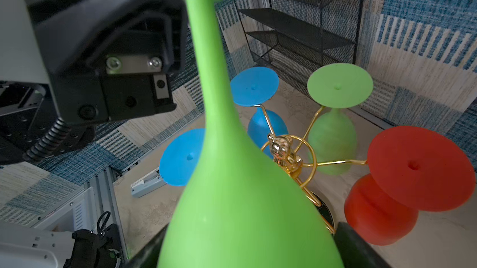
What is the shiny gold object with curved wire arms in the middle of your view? A metal glass rack
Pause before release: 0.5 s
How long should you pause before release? I should pause for 0.5 s before release.
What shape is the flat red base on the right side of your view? Round, like a disc
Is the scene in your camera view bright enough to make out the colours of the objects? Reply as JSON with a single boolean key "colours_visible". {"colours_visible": true}
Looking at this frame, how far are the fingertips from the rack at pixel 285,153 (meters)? 0.101 m.
